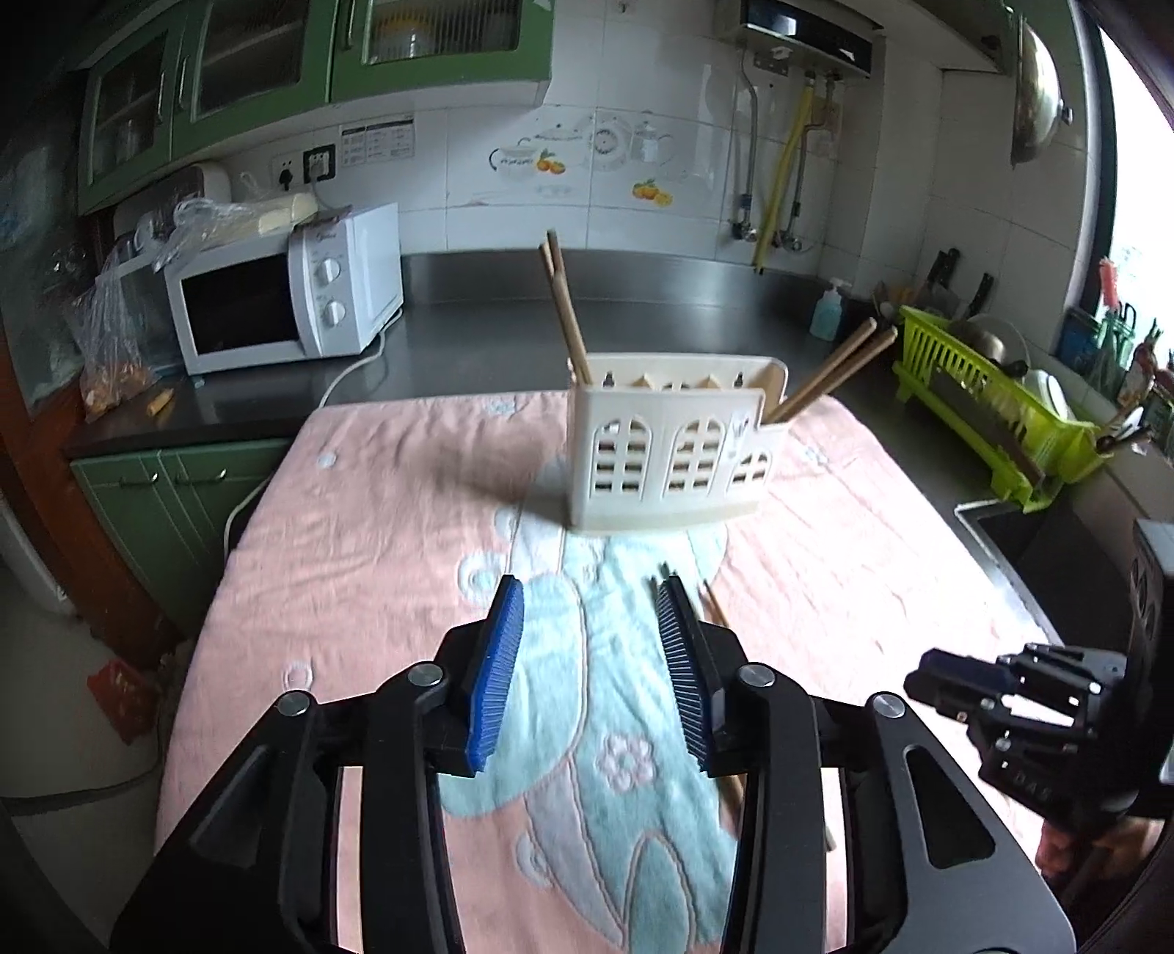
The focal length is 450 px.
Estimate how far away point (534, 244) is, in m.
0.964
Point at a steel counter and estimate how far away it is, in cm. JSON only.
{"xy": [478, 323], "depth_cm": 85.1}
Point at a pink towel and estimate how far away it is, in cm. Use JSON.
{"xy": [367, 529], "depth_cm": 37.8}
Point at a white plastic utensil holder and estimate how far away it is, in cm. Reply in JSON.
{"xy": [672, 441], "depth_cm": 34.7}
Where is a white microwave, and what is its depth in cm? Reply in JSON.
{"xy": [287, 290], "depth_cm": 59.4}
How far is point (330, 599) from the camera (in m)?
0.312
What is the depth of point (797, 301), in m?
1.107
